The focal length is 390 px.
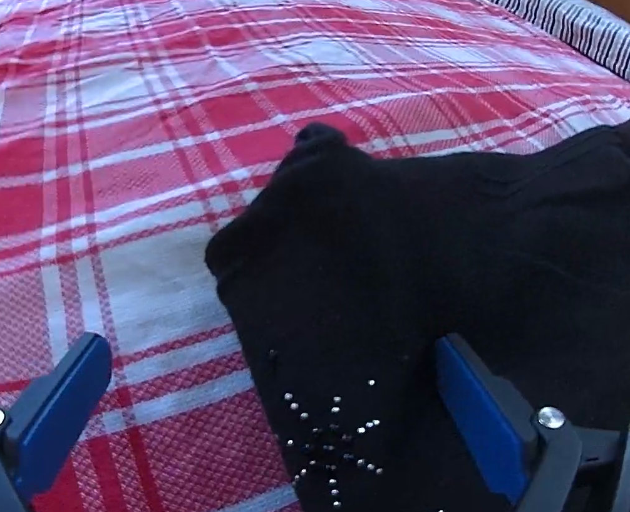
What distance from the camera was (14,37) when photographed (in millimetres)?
243

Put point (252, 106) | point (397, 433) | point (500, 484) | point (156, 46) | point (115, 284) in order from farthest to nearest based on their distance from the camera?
1. point (156, 46)
2. point (252, 106)
3. point (115, 284)
4. point (397, 433)
5. point (500, 484)

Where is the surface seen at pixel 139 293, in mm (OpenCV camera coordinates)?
(-61, 14, 123)

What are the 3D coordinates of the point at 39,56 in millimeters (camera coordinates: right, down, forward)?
(-220, -160, 219)

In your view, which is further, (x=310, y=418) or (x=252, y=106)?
(x=252, y=106)

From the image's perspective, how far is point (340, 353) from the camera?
107 millimetres

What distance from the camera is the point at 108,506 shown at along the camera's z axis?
3.18 inches

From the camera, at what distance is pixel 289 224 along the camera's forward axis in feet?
0.38

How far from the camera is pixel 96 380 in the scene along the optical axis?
0.297 feet

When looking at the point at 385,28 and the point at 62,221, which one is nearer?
the point at 62,221

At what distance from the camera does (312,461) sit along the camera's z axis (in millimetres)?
98

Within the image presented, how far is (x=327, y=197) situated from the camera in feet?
0.37

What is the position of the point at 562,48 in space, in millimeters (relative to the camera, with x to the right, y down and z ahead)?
(492, -375, 540)

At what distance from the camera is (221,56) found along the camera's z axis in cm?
24.5

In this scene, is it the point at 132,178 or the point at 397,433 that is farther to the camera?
the point at 132,178

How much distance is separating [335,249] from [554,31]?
87.3 centimetres

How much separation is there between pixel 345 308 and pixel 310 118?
131 millimetres

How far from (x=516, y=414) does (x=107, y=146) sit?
0.20 metres

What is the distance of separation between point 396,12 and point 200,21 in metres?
0.26

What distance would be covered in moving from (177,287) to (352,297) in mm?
62

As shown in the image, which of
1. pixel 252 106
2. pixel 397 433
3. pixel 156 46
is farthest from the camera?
pixel 156 46

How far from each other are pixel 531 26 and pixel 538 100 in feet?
1.74

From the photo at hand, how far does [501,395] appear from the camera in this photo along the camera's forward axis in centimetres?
8.0
